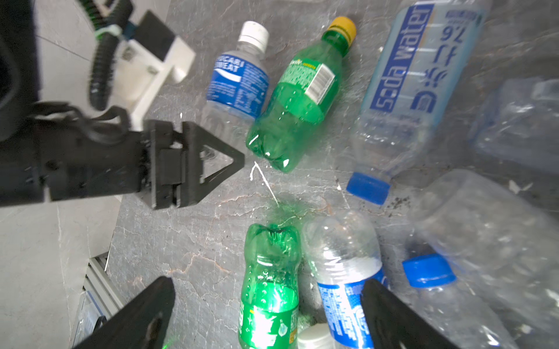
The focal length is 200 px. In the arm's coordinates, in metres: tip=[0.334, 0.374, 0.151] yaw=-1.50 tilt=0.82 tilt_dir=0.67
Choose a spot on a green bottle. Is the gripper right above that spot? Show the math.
Green bottle: at (269, 266)
Going straight down, the gripper lands at: (314, 256)
Error right in the image ≈ -0.049 m
Error up in the image ≈ -0.016 m
Image right, in the arm's axes = (cos(yaw), sin(yaw)) = (cos(-1.50), sin(-1.50)) = (0.071, -0.997)
Image up, in the arm's axes = (-sin(yaw), cos(yaw)) = (0.997, 0.071)
Move = error right · image right + error up · image up = -0.049 · (0.071, -0.997) + (-0.016) · (0.997, 0.071) = (-0.019, 0.048) m
Target = tip + move = (0.334, 0.374) + (-0.019, 0.048) = (0.315, 0.422) m
Distance to move = √((-0.019)² + 0.048²) = 0.052 m
Lined up (within 0.02 m)? 0.052 ≥ 0.02, so no
